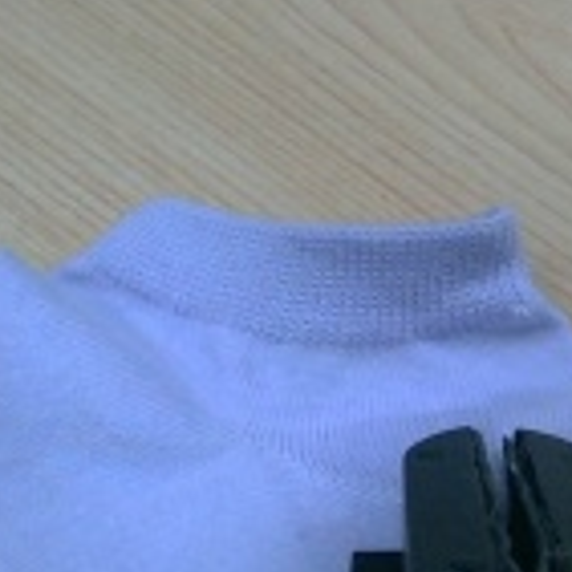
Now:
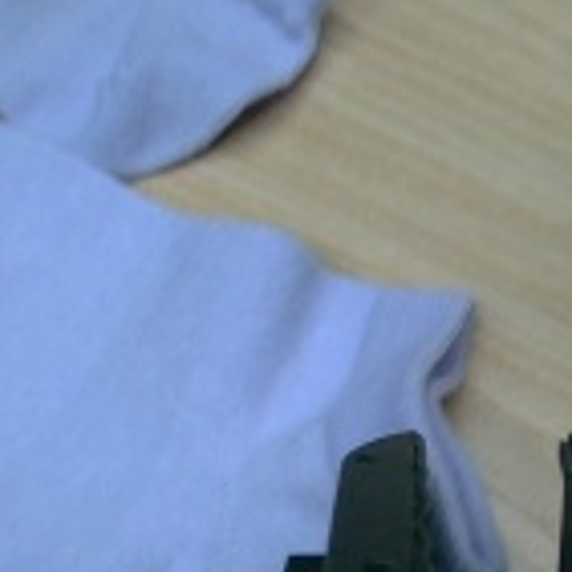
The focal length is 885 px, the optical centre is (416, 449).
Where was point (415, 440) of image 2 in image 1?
on the gripper
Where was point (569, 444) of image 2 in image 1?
on the gripper
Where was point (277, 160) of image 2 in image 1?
out of view
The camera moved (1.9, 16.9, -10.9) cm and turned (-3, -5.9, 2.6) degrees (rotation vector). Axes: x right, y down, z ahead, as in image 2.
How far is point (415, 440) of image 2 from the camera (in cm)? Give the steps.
Same point in image 1: it moves with the camera, so can't triangulate
Depth ≈ 9.8 cm
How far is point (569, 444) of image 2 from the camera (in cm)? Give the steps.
Same point in image 1: it moves with the camera, so can't triangulate
Depth ≈ 9.9 cm
